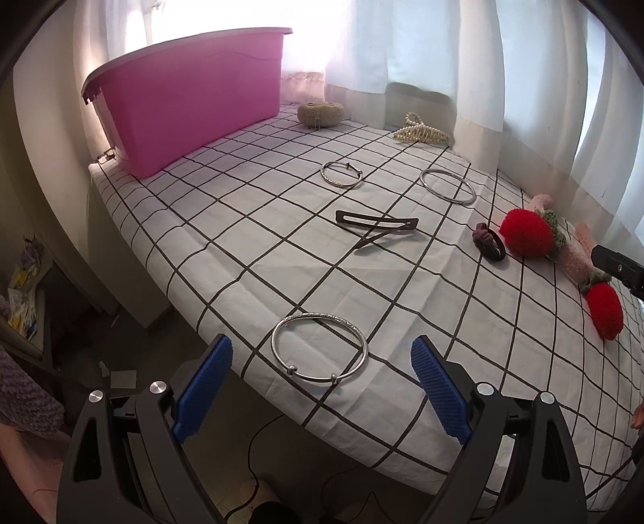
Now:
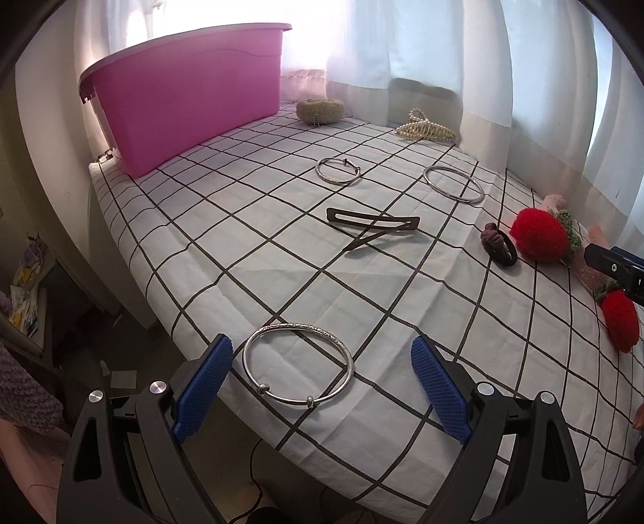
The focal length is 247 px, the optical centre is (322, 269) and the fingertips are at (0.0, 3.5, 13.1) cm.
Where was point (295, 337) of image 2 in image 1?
[316, 325]
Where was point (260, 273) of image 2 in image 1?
[280, 270]
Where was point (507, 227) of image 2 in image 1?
[496, 226]
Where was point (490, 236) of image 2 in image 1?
[481, 235]
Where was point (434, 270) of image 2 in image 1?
[432, 265]
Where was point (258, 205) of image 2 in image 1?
[270, 207]
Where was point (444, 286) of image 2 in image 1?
[441, 279]
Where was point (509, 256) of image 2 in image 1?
[498, 252]
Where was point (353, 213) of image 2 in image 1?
[358, 215]
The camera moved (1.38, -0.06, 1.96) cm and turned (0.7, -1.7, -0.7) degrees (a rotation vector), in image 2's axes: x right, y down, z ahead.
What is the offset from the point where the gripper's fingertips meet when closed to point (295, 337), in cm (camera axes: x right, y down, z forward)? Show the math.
In image 1: (316, 325)
Lens distortion: small
Without the rotation = (316, 325) rotated by (-0.7, 1.7, 0.7) degrees = (323, 328)
Parallax in x = 323 - 295 = 28 px
Pixels from centre = 323 - 322 = 1 px
Depth = (focal length × move right - pixels from centre × move ahead) / parallax = (247 × 1.38 - 1 × 1.96) / 28 = (340.86 - 1.96) / 28 = 338.9 / 28 = 12.1 cm
Right of the camera = (x - centre x) × depth / focal length = (295 - 322) × 12.1 / 247 = -1.3 cm
Down from the camera = (y - centre y) × depth / focal length = (337 - 269) × 12.1 / 247 = 3.3 cm
From the fingertips = (right, down, depth) - fingertips = (-1.3, 3.3, 12.1) - (0.0, 3.5, 13.1) = (-1.3, -0.2, -1.0) cm
Between the fingers? yes
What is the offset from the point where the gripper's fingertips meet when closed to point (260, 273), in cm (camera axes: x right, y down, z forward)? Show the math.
In image 1: (280, 270)
Lens distortion: small
Without the rotation = (280, 270) rotated by (-0.7, 1.7, 0.7) degrees = (287, 273)
Parallax in x = 287 - 260 = 27 px
Pixels from centre = 287 - 322 = -35 px
Depth = (focal length × move right - pixels from centre × move ahead) / parallax = (247 × 1.38 - (-35) × 1.96) / 27 = (340.86 - (-68.6)) / 27 = 409.46 / 27 = 15.2 cm
Right of the camera = (x - centre x) × depth / focal length = (260 - 322) × 15.2 / 247 = -3.8 cm
Down from the camera = (y - centre y) × depth / focal length = (273 - 269) × 15.2 / 247 = 0.2 cm
From the fingertips = (right, down, depth) - fingertips = (-3.8, 0.2, 15.2) - (0.0, 3.5, 13.1) = (-3.8, -3.3, 2.1) cm
Between the fingers? no
